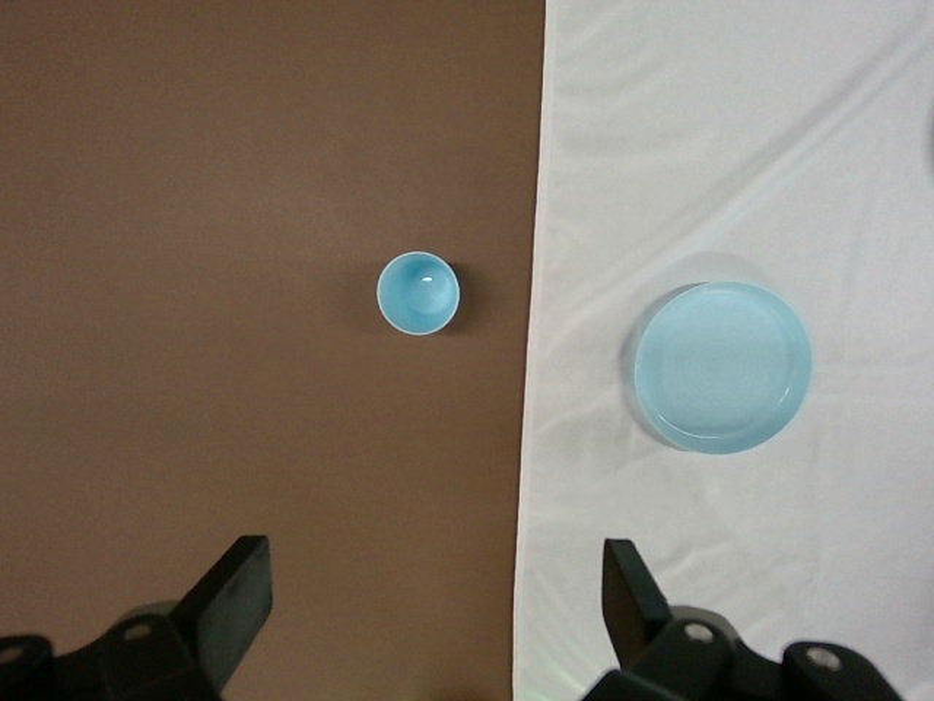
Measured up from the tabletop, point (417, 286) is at 0.7 inches.
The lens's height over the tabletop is 23.8 inches.
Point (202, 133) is 0.0 inches above the tabletop.
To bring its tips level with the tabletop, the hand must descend 17.8 inches.
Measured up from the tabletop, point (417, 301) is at 0.7 inches.
